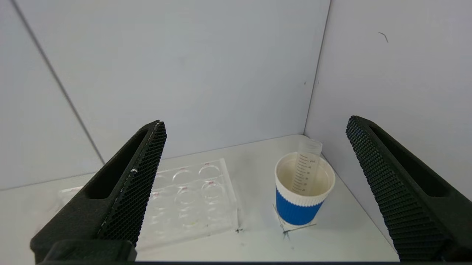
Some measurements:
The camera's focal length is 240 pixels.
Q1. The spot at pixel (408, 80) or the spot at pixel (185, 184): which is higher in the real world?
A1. spot at pixel (408, 80)

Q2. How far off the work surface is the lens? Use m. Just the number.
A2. 0.335

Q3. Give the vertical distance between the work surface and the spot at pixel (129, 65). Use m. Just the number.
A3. 0.195

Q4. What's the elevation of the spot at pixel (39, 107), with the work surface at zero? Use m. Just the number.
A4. 0.149

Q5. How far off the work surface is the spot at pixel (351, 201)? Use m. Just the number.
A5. 0.000

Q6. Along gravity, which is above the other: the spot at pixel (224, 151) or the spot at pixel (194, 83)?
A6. spot at pixel (194, 83)

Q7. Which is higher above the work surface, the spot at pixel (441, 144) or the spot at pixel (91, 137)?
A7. spot at pixel (441, 144)

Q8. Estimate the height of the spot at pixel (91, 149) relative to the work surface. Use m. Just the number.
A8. 0.056

